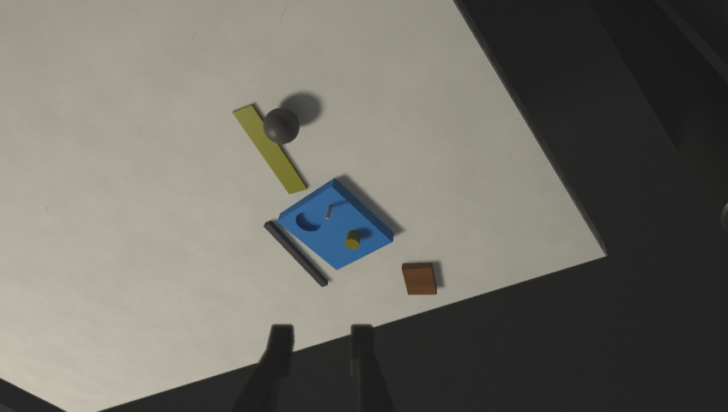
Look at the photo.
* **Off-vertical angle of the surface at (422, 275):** 90°
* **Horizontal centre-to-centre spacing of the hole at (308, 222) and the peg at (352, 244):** 0.063 m
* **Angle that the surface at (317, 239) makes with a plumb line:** 90°
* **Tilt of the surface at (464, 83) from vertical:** 90°
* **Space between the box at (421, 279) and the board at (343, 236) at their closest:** 0.052 m
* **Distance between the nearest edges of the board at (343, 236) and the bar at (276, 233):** 0.021 m
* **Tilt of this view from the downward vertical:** 43°
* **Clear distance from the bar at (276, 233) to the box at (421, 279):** 0.121 m
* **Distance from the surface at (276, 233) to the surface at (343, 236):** 0.099 m
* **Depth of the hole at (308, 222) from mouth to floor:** 0.010 m
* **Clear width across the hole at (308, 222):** 0.035 m
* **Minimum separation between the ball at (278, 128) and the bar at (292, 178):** 0.012 m
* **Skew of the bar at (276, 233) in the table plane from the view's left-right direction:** 58°
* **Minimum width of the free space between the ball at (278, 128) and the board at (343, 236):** 0.077 m
